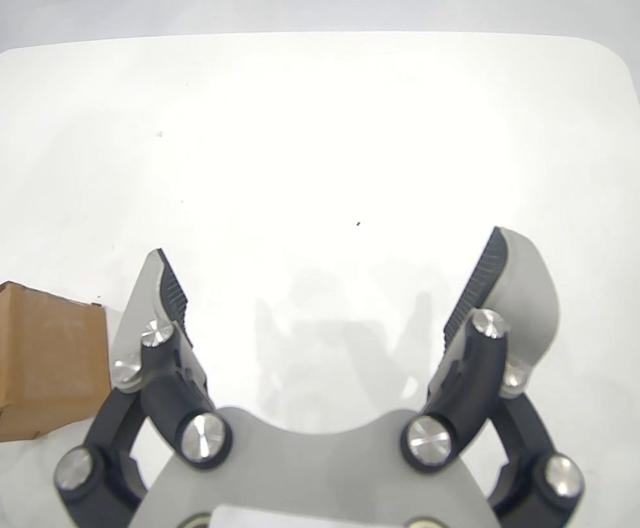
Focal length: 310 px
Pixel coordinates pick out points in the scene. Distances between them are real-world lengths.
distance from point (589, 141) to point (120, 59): 577 mm
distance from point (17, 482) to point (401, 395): 298 mm
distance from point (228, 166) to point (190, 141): 66 mm
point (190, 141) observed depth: 319 mm
